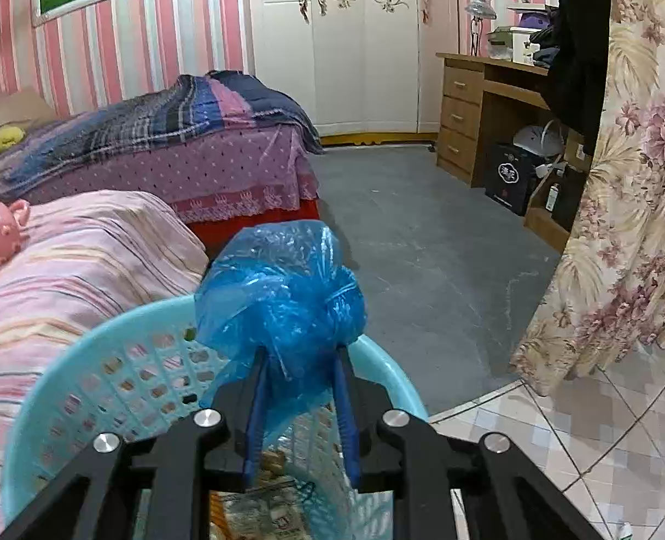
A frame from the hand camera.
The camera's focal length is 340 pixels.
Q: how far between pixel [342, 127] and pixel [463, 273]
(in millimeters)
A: 1591
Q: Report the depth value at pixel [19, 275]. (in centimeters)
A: 25.2
